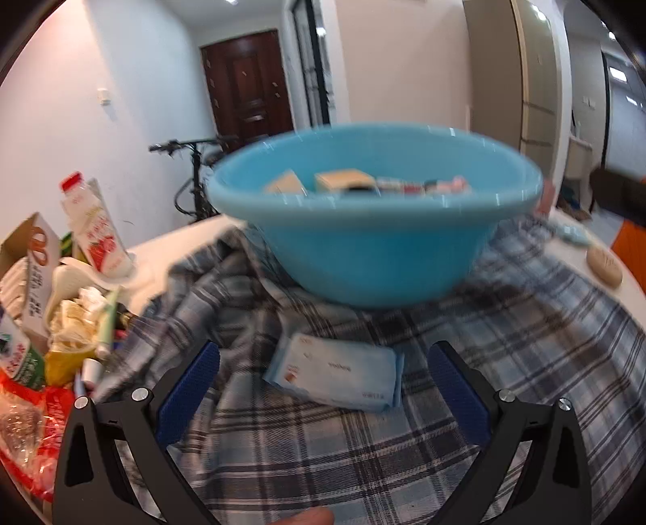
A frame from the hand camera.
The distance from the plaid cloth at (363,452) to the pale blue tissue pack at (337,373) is 5.6 centimeters.
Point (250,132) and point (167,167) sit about 235.2 centimeters from each other.
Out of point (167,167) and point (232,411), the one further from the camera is point (167,167).
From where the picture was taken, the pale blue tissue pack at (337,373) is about 14.8 centimeters away.
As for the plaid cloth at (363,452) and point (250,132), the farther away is point (250,132).
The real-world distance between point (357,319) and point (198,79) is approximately 362.5 centimeters.
